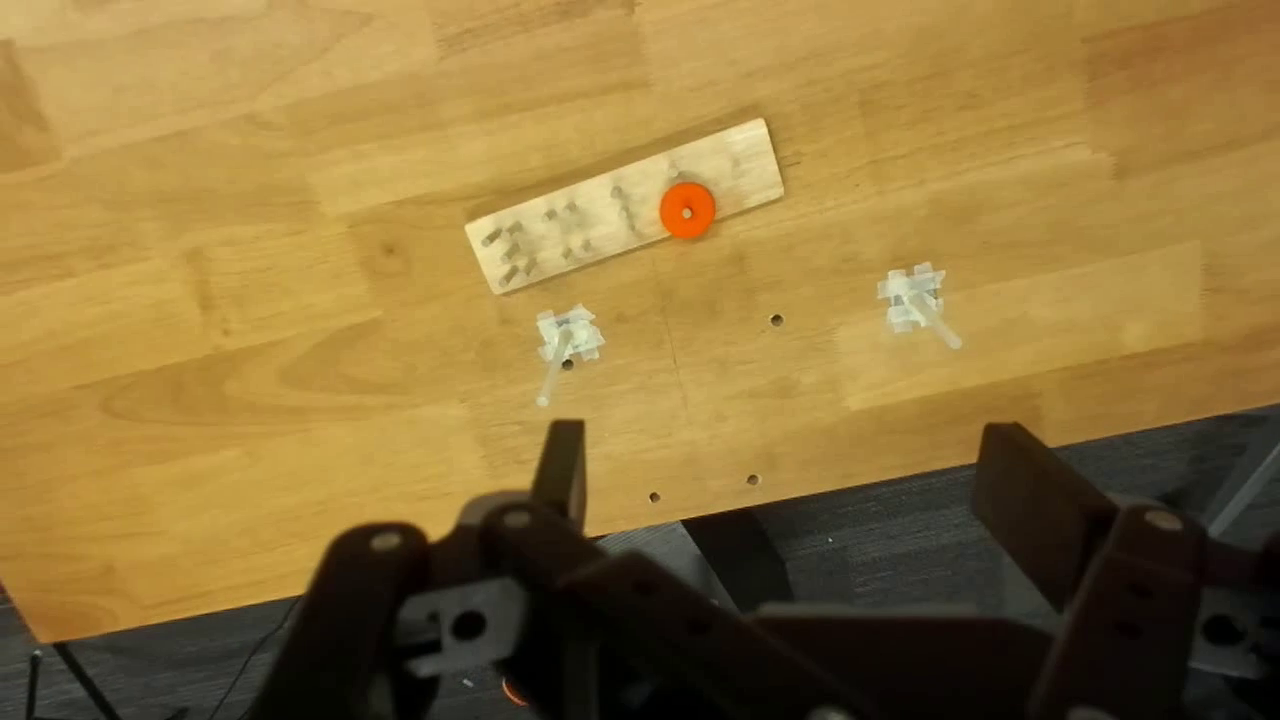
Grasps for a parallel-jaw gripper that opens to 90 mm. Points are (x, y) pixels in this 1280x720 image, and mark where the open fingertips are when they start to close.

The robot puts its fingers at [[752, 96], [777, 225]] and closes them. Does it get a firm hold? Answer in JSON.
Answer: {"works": false, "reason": "off_balance"}

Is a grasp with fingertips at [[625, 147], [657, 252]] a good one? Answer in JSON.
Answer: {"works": true}

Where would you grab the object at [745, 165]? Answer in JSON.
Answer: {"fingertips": [[602, 154], [639, 258]]}

